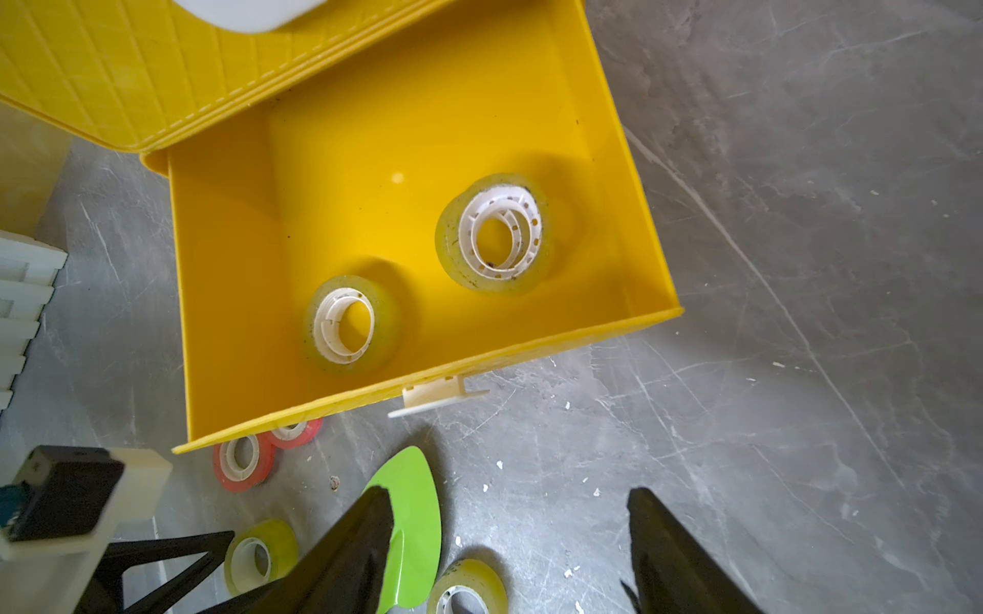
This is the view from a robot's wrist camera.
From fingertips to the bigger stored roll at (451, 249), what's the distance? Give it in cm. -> approximately 10.4 cm
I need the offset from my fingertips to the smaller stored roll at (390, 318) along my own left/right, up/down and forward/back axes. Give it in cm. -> left: 5.8 cm, then up: 0.5 cm, then forward: 9.2 cm
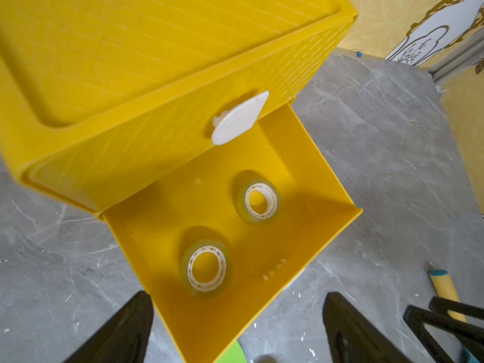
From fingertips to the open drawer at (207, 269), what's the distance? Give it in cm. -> approximately 11.1 cm
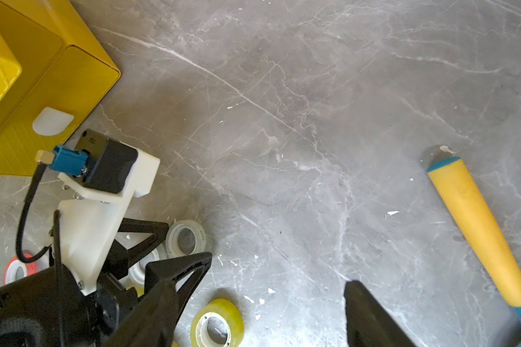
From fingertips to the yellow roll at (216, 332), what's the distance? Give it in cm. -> approximately 20.7 cm
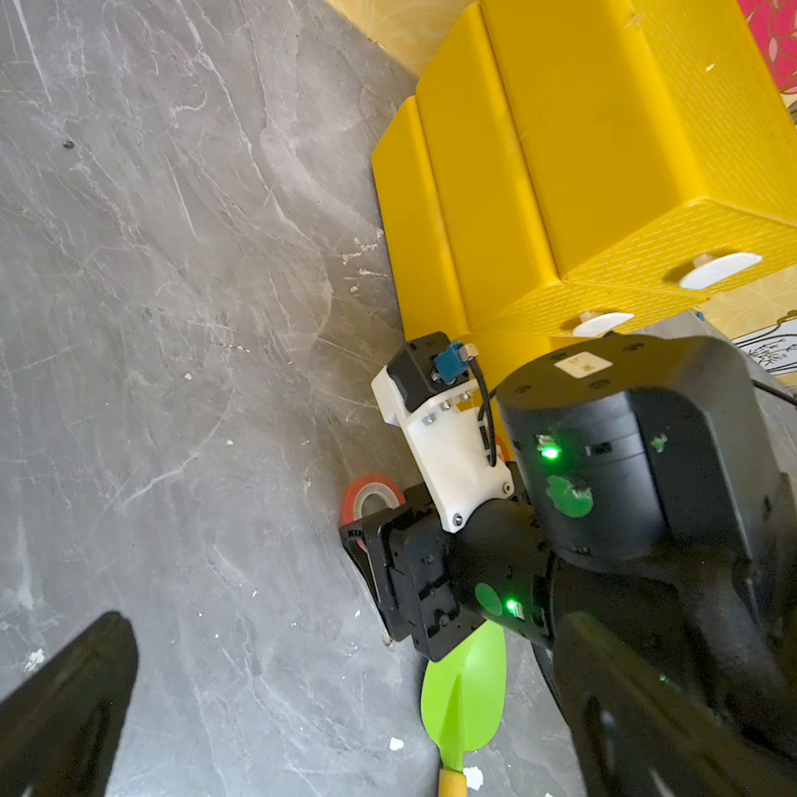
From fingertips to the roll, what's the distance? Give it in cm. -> approximately 24.1 cm
